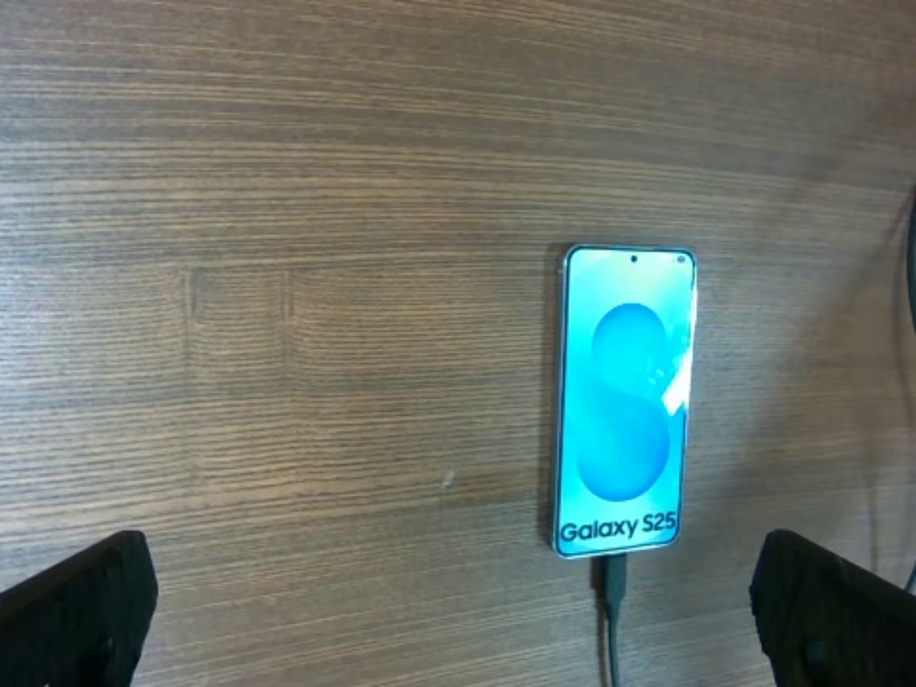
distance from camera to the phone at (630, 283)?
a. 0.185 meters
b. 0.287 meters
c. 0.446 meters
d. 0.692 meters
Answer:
b
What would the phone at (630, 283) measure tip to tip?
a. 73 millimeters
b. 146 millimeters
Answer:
b
